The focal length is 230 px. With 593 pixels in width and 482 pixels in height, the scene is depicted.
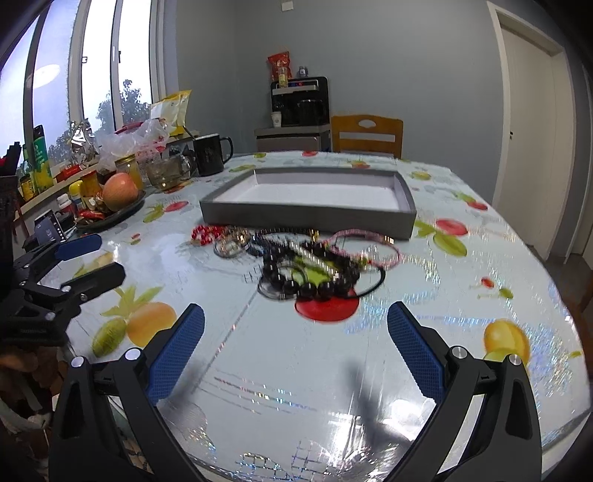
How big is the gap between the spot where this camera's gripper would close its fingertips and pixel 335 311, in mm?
56

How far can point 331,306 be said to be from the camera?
177 mm

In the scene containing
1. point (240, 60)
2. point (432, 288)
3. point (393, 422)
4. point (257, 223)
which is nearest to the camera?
point (393, 422)

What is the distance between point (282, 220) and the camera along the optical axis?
282 mm

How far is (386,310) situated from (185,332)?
0.145m

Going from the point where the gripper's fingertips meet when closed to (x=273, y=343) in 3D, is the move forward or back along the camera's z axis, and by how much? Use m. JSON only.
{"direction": "forward", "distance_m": 0.021}

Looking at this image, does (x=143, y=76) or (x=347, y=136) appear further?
(x=143, y=76)

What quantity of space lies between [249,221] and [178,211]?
0.188m

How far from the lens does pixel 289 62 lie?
47.65 inches

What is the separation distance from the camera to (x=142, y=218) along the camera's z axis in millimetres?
391

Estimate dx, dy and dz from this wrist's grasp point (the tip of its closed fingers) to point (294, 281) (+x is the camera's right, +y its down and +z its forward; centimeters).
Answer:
(0.0, -0.5, 6.0)

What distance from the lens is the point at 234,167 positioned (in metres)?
0.650

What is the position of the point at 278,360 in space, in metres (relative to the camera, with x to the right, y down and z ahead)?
(-0.010, 0.078, 0.138)

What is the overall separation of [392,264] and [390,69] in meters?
1.473

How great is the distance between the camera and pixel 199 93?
3.633ft

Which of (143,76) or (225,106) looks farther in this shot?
(143,76)

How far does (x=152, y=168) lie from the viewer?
0.521m

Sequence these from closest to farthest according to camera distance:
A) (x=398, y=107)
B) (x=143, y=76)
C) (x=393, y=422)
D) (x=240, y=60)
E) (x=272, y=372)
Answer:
(x=393, y=422) < (x=272, y=372) < (x=398, y=107) < (x=240, y=60) < (x=143, y=76)

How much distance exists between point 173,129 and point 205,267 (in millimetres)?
1129

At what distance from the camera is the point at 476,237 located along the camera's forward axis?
241 mm

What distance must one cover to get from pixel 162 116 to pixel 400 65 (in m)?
1.457

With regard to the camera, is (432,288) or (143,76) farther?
(143,76)

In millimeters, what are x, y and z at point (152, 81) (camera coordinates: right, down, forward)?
(-840, -967, 910)

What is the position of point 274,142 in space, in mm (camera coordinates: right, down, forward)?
(-107, -579, 1225)

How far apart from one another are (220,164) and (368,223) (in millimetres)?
512

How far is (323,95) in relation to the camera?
1236mm

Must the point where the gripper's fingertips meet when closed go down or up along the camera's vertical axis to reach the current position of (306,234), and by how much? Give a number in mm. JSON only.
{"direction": "up", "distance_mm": 48}
